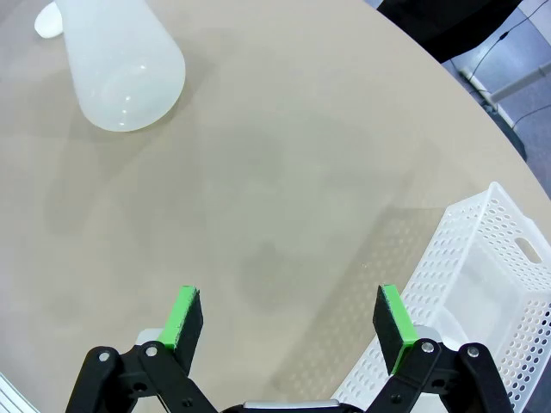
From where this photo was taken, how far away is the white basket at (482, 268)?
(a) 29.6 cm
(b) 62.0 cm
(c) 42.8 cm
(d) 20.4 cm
a
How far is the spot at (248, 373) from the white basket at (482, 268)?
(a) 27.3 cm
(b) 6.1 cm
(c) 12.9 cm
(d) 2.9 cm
a
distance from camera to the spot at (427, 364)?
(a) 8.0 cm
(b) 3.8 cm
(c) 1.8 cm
a
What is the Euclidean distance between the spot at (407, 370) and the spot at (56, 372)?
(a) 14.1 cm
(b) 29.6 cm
b
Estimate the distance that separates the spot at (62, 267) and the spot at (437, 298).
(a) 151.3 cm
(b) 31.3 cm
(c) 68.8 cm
b
